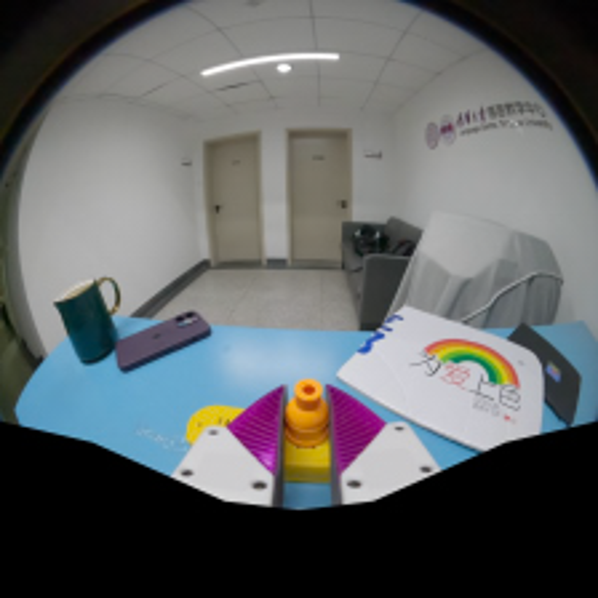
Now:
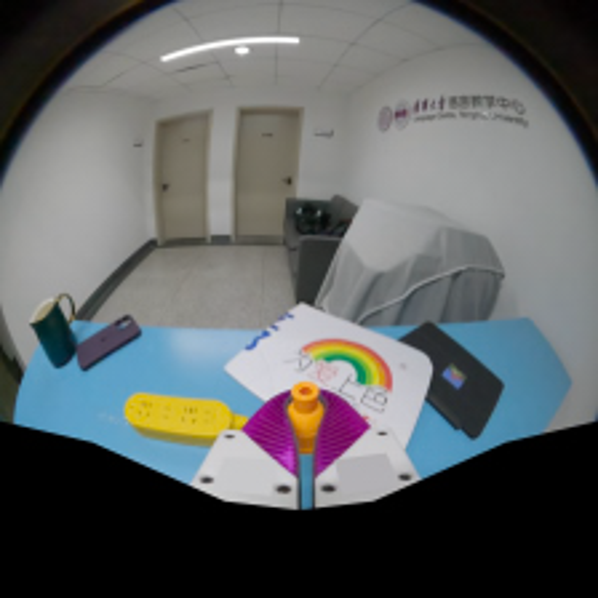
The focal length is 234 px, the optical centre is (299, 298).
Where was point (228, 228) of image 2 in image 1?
[284, 251]
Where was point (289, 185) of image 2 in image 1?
[344, 208]
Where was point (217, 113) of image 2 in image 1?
[266, 135]
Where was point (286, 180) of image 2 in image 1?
[341, 203]
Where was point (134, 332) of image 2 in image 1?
[202, 330]
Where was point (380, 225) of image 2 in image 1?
[455, 234]
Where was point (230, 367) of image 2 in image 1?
[344, 373]
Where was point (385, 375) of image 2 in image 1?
[511, 372]
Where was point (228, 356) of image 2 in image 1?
[339, 361]
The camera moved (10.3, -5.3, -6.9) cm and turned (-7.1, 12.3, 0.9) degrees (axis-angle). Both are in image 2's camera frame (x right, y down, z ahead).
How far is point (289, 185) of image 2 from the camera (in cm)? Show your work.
Same point in image 1: (344, 208)
Lens distortion: too large to triangulate
Estimated depth ≈ 314.6 cm
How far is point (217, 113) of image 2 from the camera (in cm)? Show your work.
Same point in image 1: (266, 135)
Lens distortion: too large to triangulate
Estimated depth ≈ 233.3 cm
